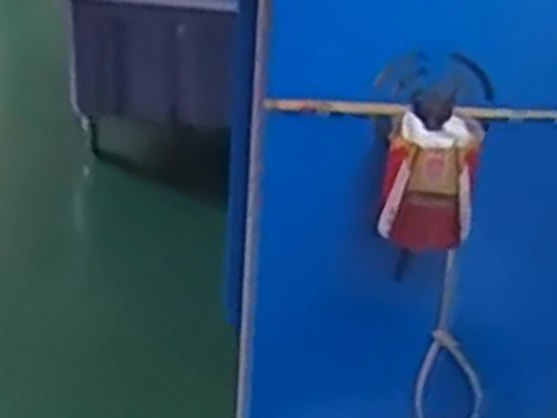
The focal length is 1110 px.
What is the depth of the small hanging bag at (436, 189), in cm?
80.6
